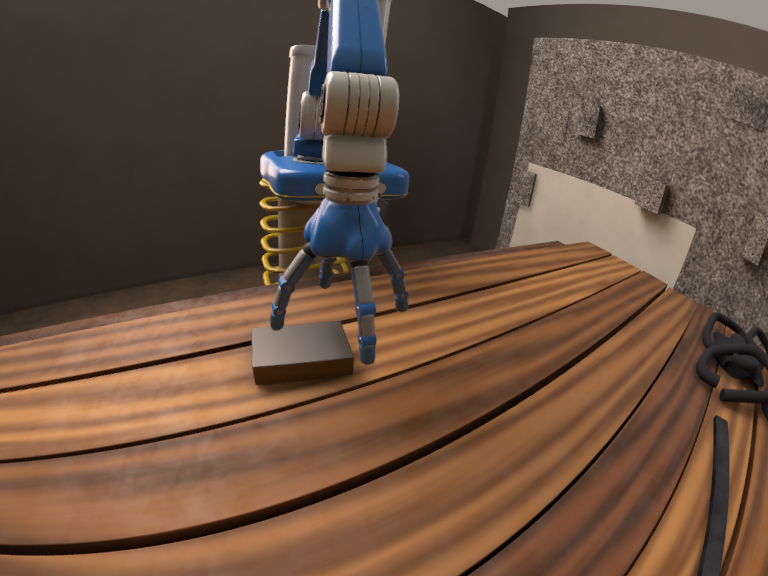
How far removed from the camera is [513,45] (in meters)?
2.246

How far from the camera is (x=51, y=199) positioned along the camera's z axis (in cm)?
135.0

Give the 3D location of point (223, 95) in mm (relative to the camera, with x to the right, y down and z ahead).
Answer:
(-1013, -1215, 1719)

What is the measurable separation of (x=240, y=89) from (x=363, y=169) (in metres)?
2.043

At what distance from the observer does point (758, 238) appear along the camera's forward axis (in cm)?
66.6

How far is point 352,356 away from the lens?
45.4cm

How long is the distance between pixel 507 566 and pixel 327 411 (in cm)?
27.9

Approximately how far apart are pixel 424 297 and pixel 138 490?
588 mm

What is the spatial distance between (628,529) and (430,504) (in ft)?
0.821

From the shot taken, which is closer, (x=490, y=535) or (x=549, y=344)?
(x=490, y=535)

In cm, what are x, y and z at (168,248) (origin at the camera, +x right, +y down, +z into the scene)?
(-148.8, -27.3, 198.8)

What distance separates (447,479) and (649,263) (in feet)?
4.626

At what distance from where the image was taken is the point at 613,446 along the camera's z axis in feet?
1.190

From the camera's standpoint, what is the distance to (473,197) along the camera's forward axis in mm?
3254

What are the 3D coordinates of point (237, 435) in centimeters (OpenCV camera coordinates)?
(-17.2, 17.3, 34.4)

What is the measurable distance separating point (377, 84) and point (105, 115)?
216.8 centimetres

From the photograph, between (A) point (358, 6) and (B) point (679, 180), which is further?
(B) point (679, 180)

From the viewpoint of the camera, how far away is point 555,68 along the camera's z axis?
131.6 cm

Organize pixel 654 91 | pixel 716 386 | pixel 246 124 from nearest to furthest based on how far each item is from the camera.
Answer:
pixel 716 386 → pixel 654 91 → pixel 246 124

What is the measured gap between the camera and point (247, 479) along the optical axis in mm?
297

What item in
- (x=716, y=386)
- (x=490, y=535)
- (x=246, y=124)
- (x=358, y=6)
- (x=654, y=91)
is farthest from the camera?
(x=246, y=124)

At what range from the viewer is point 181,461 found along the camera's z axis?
294 millimetres

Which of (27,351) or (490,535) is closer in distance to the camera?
(490,535)
